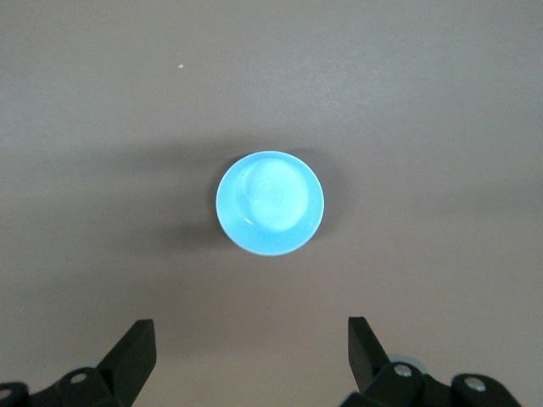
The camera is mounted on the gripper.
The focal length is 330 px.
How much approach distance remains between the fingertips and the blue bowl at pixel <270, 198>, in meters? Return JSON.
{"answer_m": 0.244}
